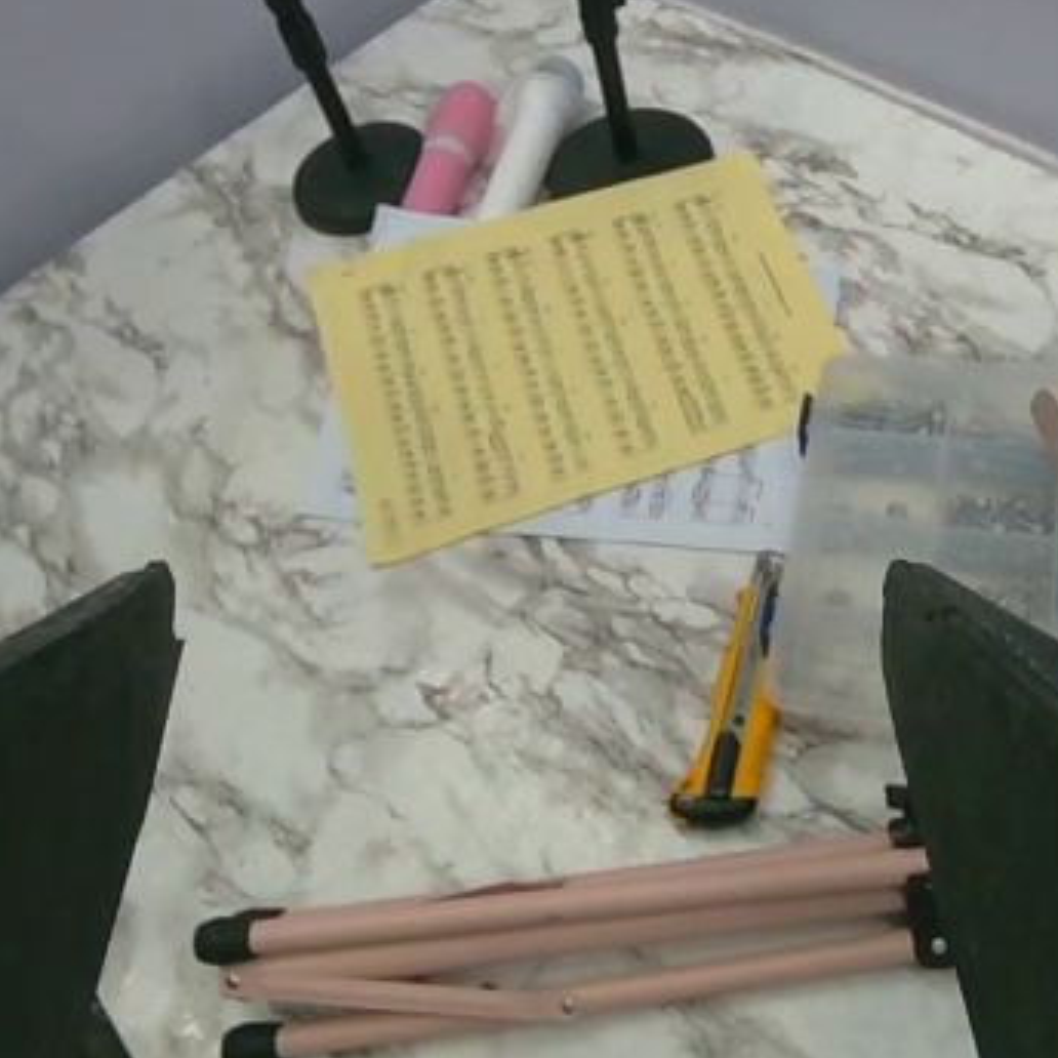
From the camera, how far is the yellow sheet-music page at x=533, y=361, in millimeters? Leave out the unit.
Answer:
734
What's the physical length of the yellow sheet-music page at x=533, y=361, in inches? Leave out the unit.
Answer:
12
